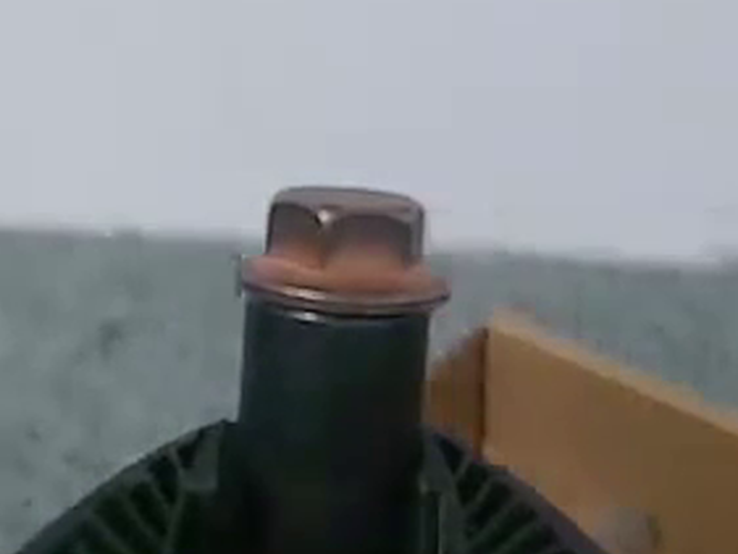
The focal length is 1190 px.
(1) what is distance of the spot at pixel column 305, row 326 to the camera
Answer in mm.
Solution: 115 millimeters
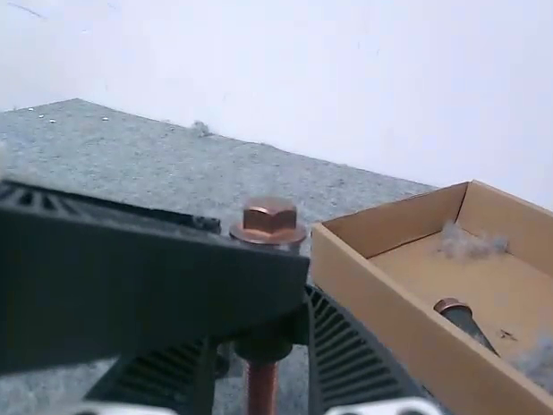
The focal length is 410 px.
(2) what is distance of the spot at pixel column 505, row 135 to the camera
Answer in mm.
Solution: 405 millimeters
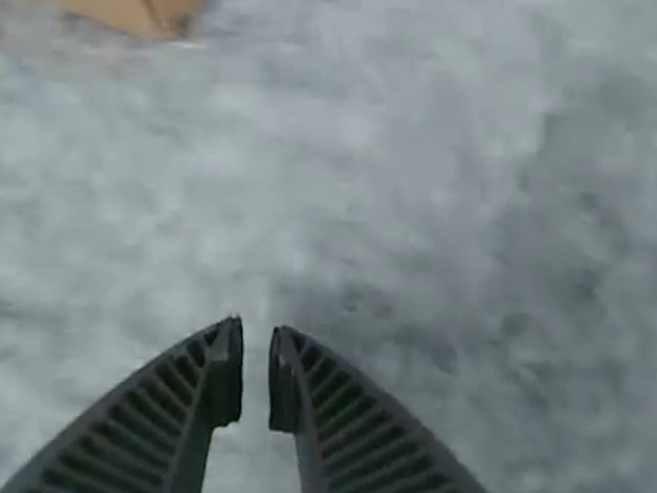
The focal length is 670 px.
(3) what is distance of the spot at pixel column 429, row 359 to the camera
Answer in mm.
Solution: 173 millimeters
